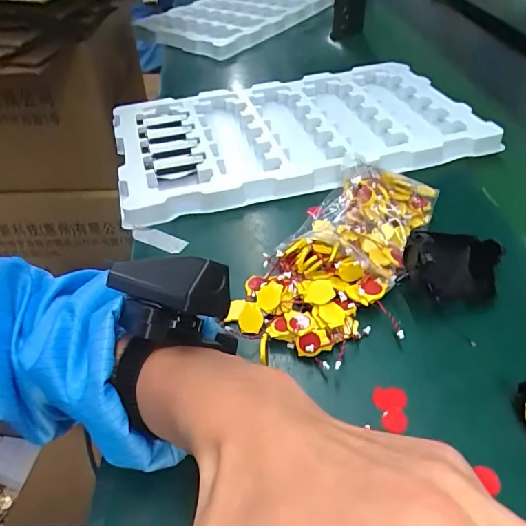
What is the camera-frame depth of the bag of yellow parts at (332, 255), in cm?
37.4
